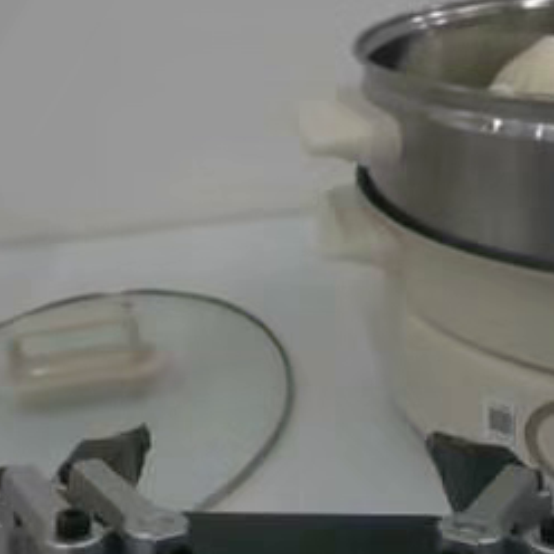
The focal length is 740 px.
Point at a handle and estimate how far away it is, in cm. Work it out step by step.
Position in the image: (349, 130)
Edge pixels: (298, 127), (398, 127)
Size in the image = 398 - 298 = 100 px
True size ≈ 5.0 cm
Depth = focal length × true size / size in the image = 740 × 5.0 / 100 = 37.0 cm
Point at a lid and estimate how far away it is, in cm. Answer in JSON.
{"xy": [112, 363], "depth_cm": 48.6}
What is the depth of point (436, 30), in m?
0.47
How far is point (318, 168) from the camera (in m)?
0.73
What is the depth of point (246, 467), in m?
0.43
